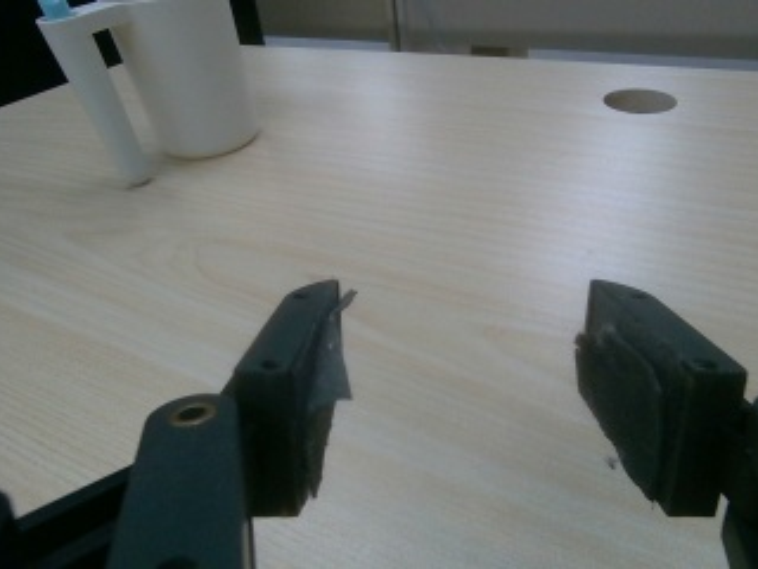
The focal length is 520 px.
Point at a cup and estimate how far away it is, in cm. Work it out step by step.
Position in the image: (188, 72)
Edge pixels: (78, 97), (238, 38)
Apparent size = √((238 − 78)² + (97 − 38)²) = 171 px
Actual size ≈ 9.9 cm
Depth = focal length × actual size / apparent size = 520 × 9.9 / 171 = 30.1 cm
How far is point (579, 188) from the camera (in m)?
0.287
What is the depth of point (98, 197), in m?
0.321
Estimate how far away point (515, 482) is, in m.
0.156
